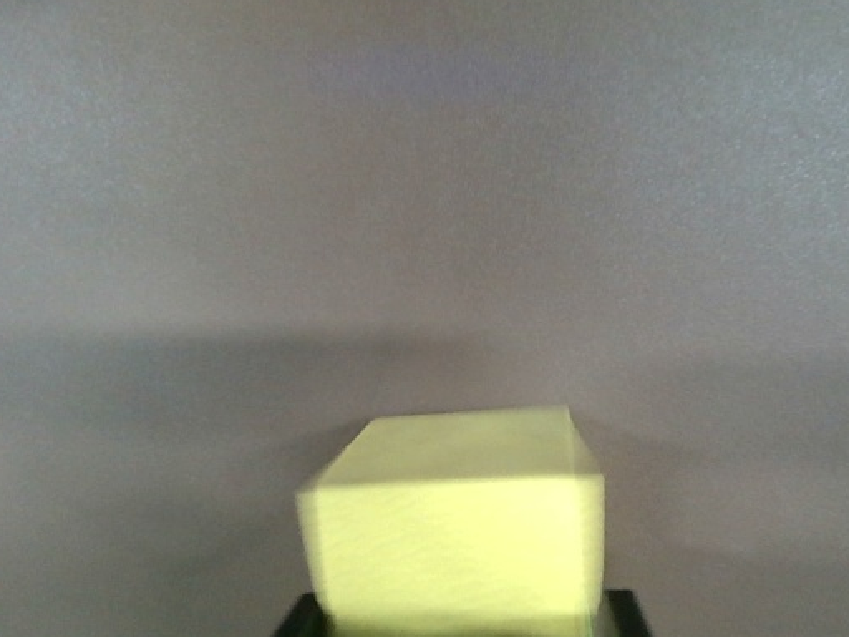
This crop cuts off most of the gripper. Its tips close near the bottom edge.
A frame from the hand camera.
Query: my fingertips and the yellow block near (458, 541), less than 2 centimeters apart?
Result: no
